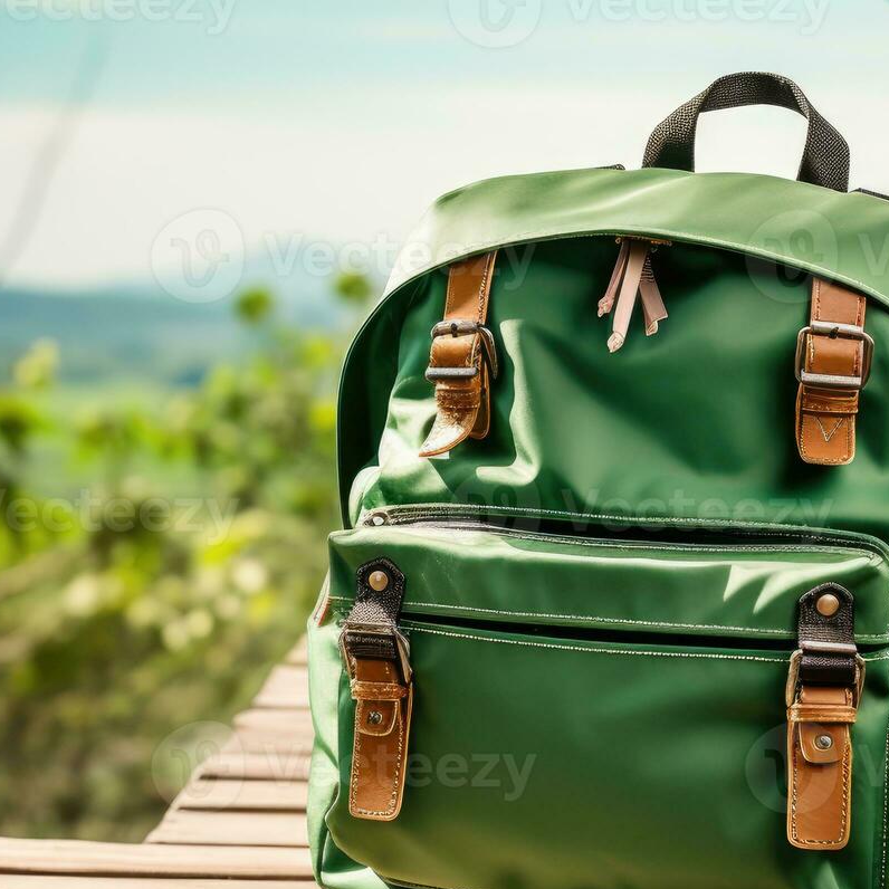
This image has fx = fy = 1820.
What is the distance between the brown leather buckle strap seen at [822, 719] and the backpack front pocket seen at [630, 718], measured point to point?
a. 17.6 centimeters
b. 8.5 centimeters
b.
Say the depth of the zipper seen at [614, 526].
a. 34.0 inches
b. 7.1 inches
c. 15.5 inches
a.
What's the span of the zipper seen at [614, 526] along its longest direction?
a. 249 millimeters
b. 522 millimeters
a.
